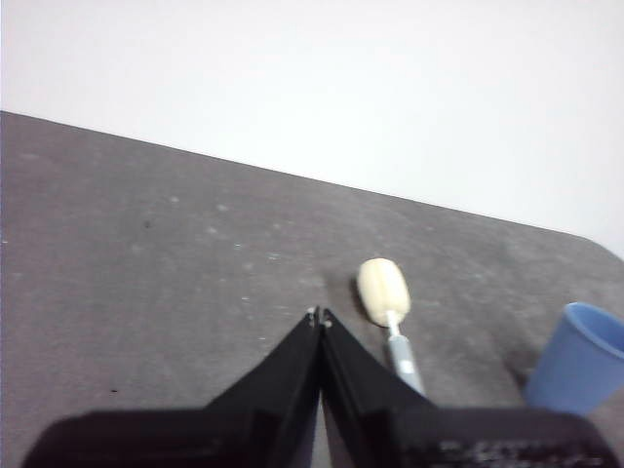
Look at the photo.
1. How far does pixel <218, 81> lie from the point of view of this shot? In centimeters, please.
70.8 centimeters.
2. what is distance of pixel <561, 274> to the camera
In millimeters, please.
844 millimeters.
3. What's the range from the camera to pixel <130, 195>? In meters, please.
0.566 meters.
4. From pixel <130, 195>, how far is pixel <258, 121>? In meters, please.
0.277 meters.
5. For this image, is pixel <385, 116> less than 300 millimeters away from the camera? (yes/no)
No.
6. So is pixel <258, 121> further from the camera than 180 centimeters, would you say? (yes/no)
No.
